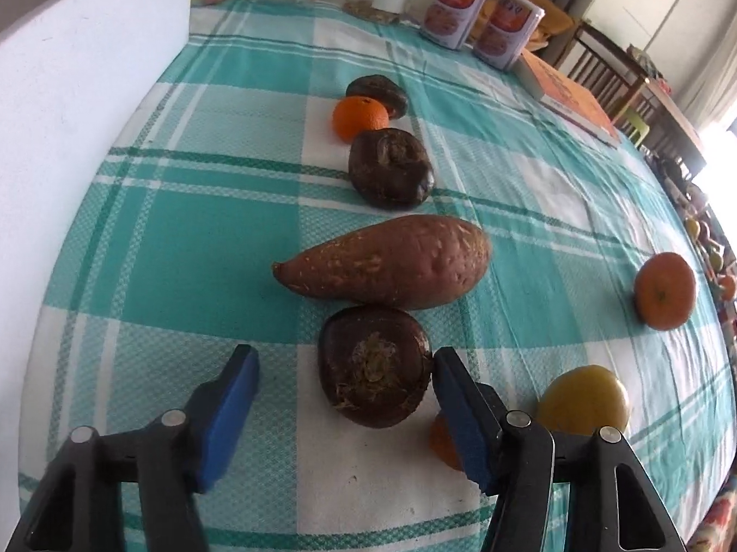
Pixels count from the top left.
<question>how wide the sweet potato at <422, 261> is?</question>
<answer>To grasp the sweet potato at <422, 261>, the gripper must open about 3.2 cm.</answer>
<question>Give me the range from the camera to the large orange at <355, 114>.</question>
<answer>The camera sees the large orange at <355, 114> at a depth of 18.6 cm.</answer>
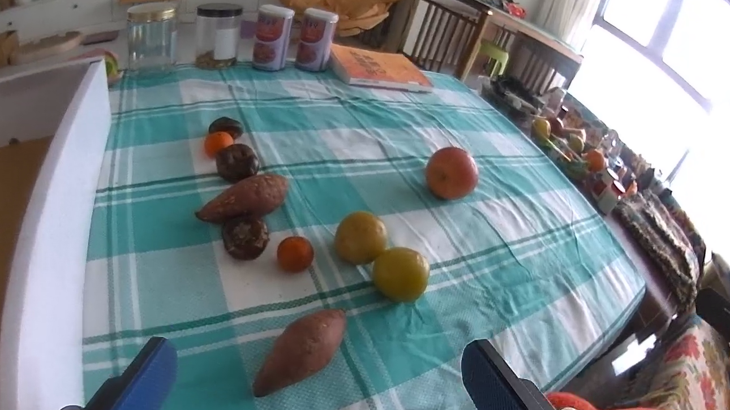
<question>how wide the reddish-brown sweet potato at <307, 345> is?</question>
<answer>To grasp the reddish-brown sweet potato at <307, 345>, the gripper must open about 3.7 cm.</answer>
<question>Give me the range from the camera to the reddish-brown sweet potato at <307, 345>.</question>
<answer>The camera sees the reddish-brown sweet potato at <307, 345> at a depth of 23.3 cm.</answer>
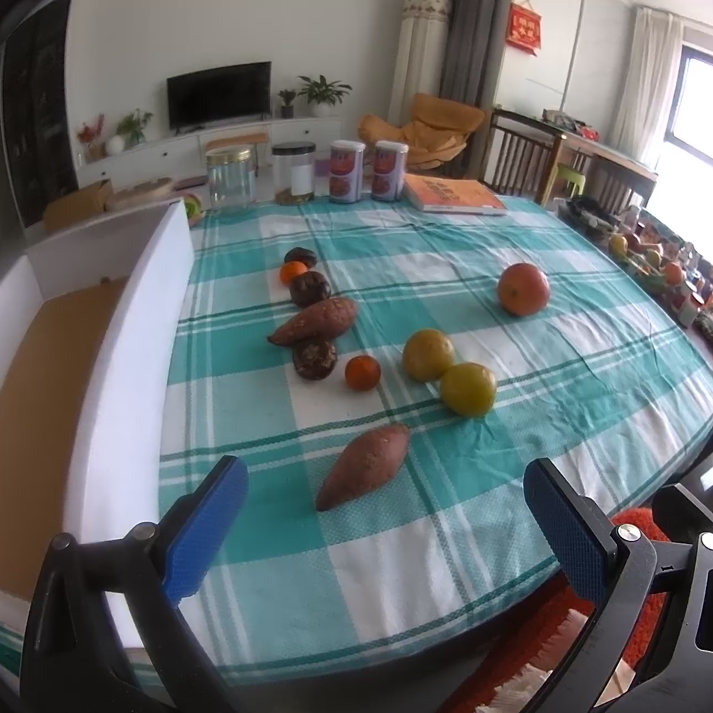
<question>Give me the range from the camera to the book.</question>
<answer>The camera sees the book at a depth of 62.5 cm.</answer>
